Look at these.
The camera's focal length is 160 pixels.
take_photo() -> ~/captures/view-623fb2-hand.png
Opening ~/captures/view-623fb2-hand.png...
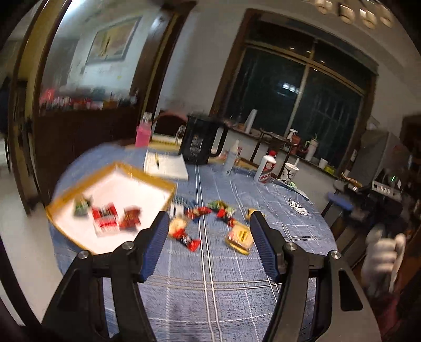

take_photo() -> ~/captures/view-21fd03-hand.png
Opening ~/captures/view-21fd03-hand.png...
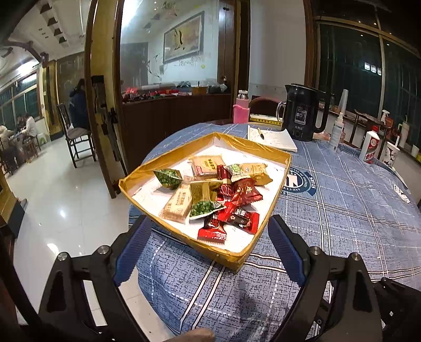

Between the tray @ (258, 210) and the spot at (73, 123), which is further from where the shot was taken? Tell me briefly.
The spot at (73, 123).
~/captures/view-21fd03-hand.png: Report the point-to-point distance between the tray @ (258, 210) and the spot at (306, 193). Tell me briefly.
The distance is about 13.1 cm.
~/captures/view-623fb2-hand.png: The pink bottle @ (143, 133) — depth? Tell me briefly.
Roughly 79.4 cm.
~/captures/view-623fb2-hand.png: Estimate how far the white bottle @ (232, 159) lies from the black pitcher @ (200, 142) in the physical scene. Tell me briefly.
The distance is about 16.6 cm.
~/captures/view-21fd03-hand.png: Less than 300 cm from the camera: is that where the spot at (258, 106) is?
yep
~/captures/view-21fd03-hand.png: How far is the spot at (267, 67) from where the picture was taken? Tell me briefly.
Depth: 158.8 cm.
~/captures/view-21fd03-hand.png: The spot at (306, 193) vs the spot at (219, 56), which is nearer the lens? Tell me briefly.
Pretty sure it's the spot at (306, 193).
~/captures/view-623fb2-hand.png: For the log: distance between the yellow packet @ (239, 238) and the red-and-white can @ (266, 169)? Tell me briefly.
I get 49.1 cm.
